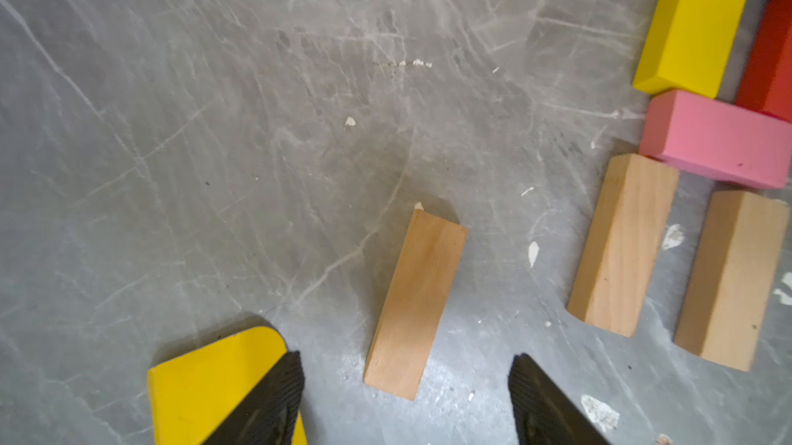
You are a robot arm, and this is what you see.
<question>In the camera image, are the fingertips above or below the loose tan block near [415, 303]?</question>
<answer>below</answer>
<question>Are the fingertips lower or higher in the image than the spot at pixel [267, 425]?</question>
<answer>higher</answer>
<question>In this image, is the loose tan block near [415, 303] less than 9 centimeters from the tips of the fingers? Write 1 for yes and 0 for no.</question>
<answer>1</answer>
